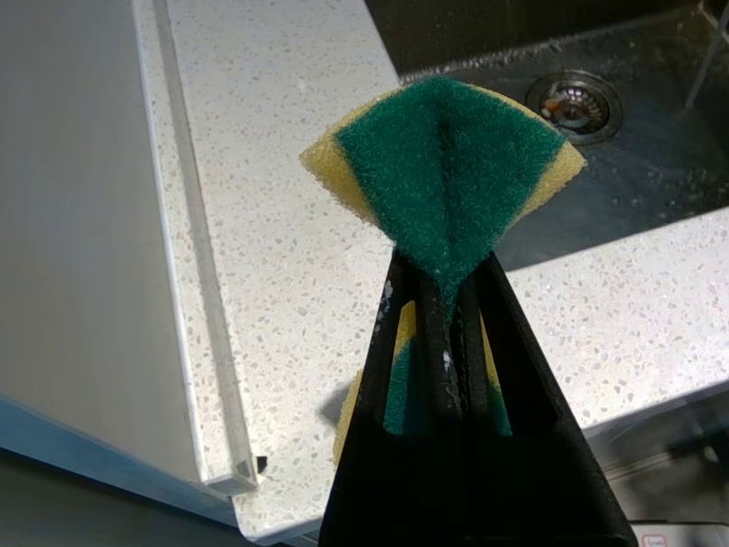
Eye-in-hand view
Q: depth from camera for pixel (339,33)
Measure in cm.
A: approx. 44.1 cm
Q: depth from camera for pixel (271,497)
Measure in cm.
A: approx. 29.3 cm
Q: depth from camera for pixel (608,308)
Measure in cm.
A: approx. 32.8 cm
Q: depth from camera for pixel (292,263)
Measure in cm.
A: approx. 35.7 cm
